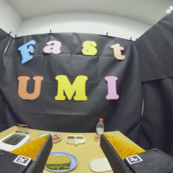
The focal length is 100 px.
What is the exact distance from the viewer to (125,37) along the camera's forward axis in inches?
51.51

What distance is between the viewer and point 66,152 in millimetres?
515

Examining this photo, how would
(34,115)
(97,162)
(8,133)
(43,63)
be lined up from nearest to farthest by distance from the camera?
1. (97,162)
2. (8,133)
3. (34,115)
4. (43,63)

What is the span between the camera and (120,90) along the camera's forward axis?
3.795 ft

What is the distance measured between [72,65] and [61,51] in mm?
265

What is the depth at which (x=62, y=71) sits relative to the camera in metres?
1.101

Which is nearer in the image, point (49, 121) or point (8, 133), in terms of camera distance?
point (8, 133)

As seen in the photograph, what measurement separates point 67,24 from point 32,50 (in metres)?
0.726

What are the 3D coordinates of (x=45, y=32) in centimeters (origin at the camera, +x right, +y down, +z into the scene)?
(-58.6, -95.1, 119.1)

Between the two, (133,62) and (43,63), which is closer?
(43,63)

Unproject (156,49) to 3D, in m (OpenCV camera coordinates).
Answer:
(0.841, -0.527, 0.884)

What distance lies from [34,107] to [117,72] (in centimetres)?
108.0

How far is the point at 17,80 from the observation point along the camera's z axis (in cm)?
100.3

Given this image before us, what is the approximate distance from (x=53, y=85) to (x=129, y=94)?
898mm

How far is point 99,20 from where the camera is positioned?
1336mm

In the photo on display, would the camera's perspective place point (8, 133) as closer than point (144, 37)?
Yes

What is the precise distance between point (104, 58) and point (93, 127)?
0.965 m

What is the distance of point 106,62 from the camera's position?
1.198 metres

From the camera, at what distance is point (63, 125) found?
99.1cm

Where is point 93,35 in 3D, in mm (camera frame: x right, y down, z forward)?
(115, -835, 1250)

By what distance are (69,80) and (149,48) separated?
1.123 m

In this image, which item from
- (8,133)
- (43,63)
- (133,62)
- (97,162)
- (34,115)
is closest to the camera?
(97,162)

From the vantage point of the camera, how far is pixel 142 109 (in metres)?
1.093
